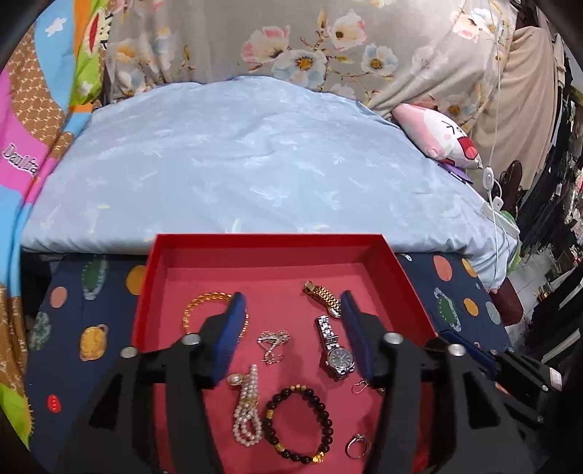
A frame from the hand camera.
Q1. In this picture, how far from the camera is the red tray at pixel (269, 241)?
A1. 214 mm.

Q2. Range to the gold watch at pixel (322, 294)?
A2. 217 mm.

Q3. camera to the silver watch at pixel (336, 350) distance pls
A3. 173 mm.

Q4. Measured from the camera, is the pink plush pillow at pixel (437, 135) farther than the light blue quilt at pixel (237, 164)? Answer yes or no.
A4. Yes.

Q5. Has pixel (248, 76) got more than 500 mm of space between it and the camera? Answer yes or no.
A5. Yes.

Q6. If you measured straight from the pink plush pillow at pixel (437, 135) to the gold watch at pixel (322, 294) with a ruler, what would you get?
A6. 825 mm.

